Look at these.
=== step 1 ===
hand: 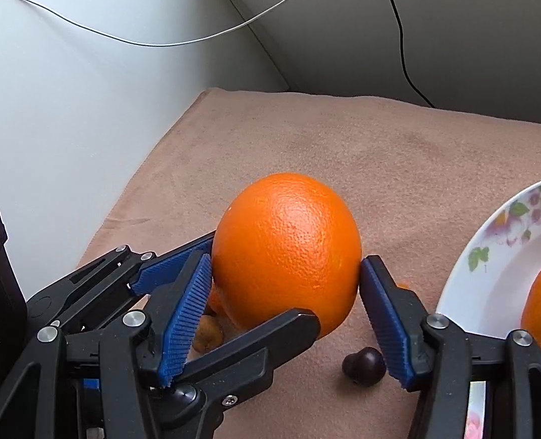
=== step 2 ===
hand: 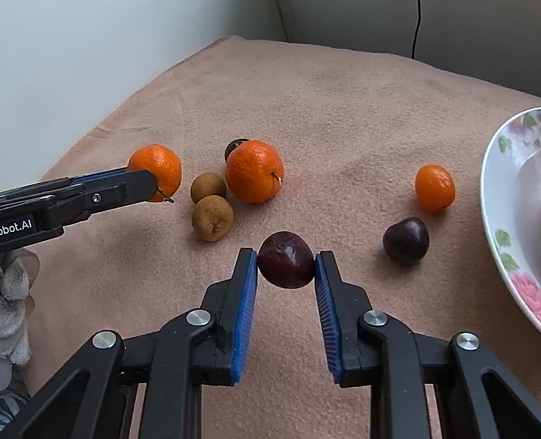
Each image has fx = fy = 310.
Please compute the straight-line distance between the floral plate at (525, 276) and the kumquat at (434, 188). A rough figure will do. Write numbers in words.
three inches
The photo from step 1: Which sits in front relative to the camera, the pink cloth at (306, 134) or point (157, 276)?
point (157, 276)
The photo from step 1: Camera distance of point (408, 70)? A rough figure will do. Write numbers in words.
thirteen inches
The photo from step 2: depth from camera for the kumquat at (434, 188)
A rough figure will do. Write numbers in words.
six inches
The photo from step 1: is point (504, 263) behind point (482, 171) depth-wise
no
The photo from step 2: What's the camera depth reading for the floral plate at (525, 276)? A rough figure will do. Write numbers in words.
four inches
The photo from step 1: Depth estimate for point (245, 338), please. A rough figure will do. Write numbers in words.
four inches
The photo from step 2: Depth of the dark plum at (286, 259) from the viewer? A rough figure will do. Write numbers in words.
five inches
